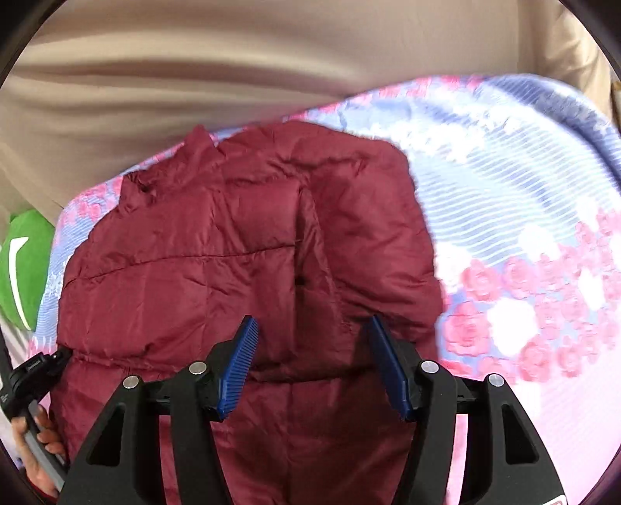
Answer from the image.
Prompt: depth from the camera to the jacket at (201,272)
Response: 155 mm

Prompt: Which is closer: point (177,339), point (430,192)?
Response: point (177,339)

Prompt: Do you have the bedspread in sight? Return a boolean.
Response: true

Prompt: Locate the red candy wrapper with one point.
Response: not in frame

